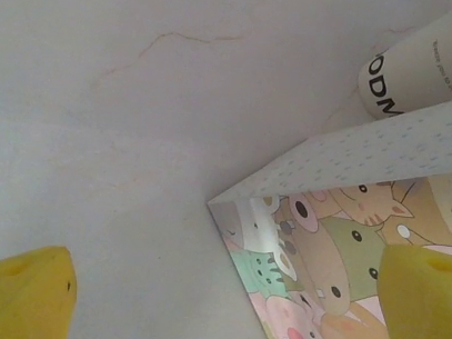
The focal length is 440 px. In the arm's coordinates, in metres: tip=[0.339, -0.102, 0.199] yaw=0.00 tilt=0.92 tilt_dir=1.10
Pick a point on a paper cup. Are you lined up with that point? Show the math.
Paper cup: at (424, 71)
Where the gripper would land, going straight down: (60, 264)
Offset right in the image: about 0.239 m
Offset up in the image: about 0.137 m
Image right, in the arm's axes = (cos(yaw), sin(yaw)) = (cos(0.00), sin(0.00)) = (1.000, 0.000)
Image up, in the arm's axes = (-sin(yaw), cos(yaw)) = (0.000, 1.000)
Move = offset right * image right + offset up * image up = 0.239 * (1.000, 0.000) + 0.137 * (0.000, 1.000) = (0.239, 0.137) m
New position = tip + move = (0.339, -0.102) + (0.239, 0.137) = (0.578, 0.035) m
Distance to move = sqrt(0.239^2 + 0.137^2) = 0.275 m
Lined up (within 0.02 m)? 0.275 >= 0.02, so no
